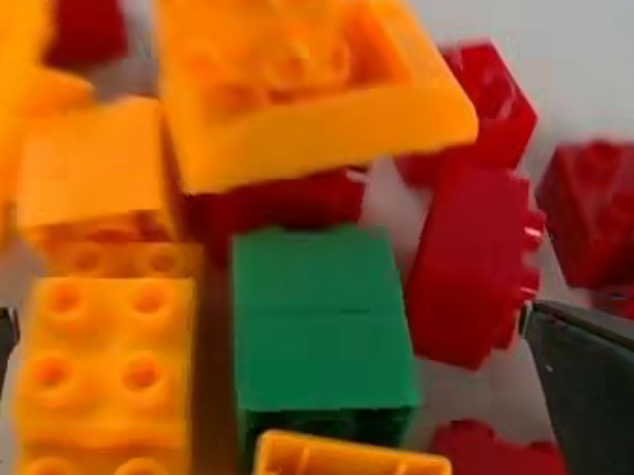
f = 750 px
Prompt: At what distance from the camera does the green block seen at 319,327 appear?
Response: 0.128 m.

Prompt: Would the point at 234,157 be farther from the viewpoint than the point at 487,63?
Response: No.

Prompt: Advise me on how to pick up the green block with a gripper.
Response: Grip it gently by two opposite flat sides, taking care not to knock the bricks crowded around it.

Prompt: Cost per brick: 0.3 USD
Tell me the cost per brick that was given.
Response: The cost given is 0.3 USD per brick.

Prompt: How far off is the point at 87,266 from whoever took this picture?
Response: 0.140 m.

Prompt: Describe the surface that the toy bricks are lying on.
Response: The bricks are scattered on a plain, light greyish surface.

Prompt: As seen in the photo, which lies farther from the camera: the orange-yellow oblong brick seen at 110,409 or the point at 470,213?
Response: The point at 470,213.

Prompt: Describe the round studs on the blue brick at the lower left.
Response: The studded brick at the lower left is yellow-orange, not blue.

